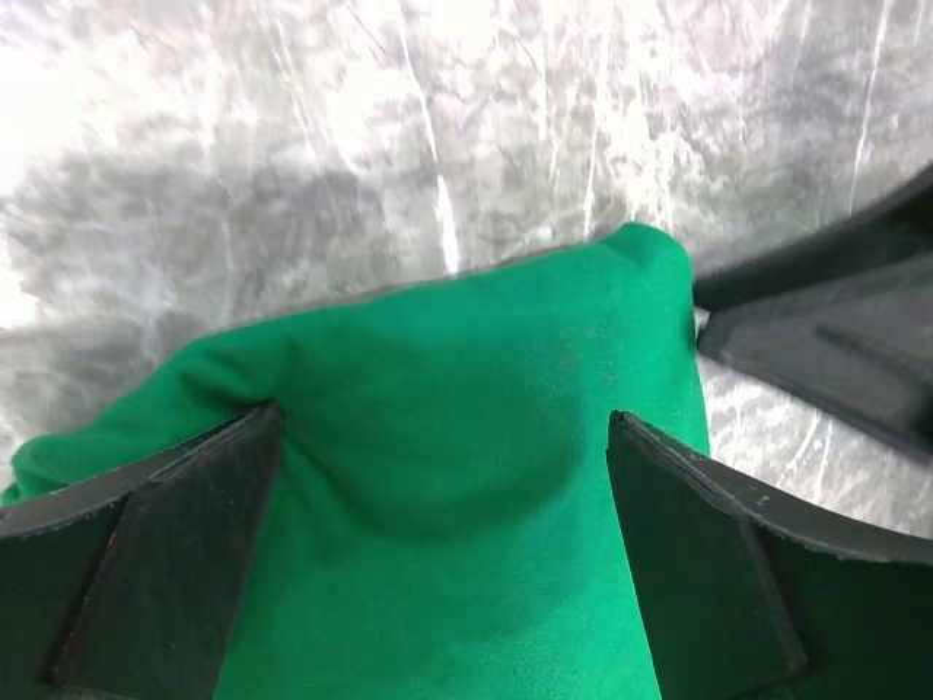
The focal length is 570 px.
viewer distance to the green cloth near [442, 554] - 16.8 centimeters
